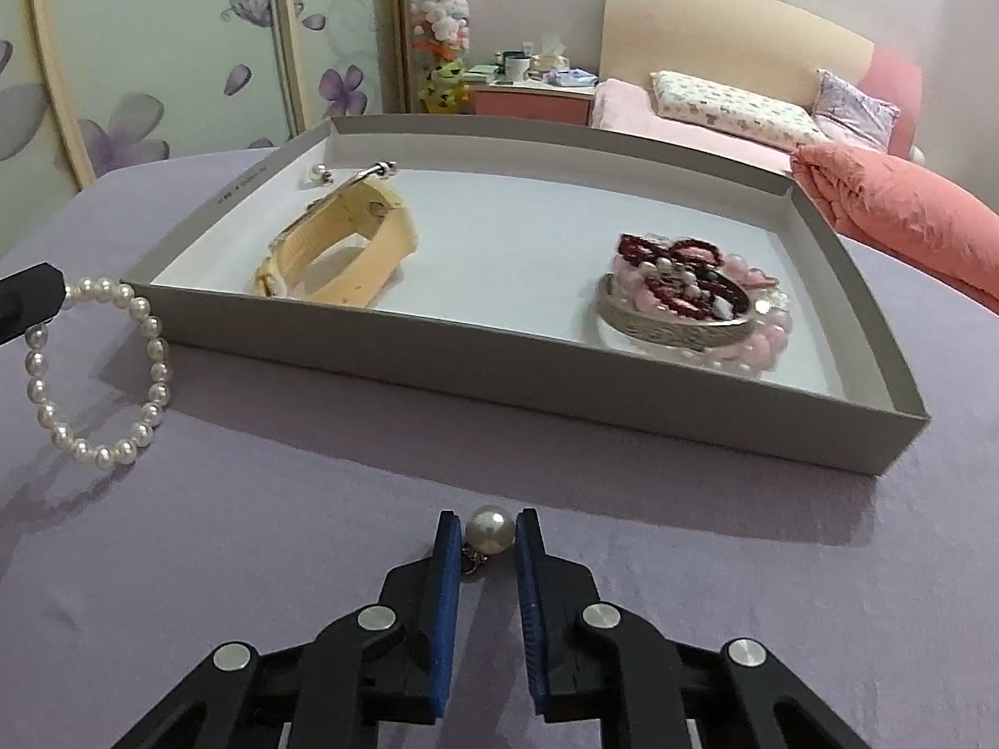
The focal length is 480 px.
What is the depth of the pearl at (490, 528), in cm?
12.5
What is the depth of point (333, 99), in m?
1.367
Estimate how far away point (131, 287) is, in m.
0.157
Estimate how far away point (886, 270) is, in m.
0.241
